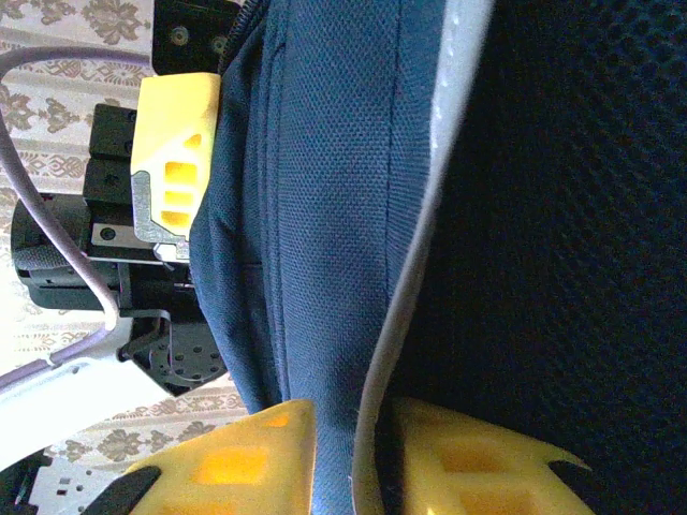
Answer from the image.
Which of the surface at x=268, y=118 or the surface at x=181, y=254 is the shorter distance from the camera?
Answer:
Should be the surface at x=268, y=118.
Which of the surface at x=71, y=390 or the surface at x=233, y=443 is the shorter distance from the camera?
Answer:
Should be the surface at x=233, y=443.
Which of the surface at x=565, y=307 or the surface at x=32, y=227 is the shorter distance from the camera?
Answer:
Should be the surface at x=565, y=307.
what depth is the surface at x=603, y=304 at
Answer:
About 6.5 centimeters from the camera.
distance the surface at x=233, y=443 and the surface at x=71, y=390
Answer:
Straight line: 28.3 centimeters.
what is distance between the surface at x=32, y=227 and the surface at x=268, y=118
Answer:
Estimated: 19.2 centimeters.
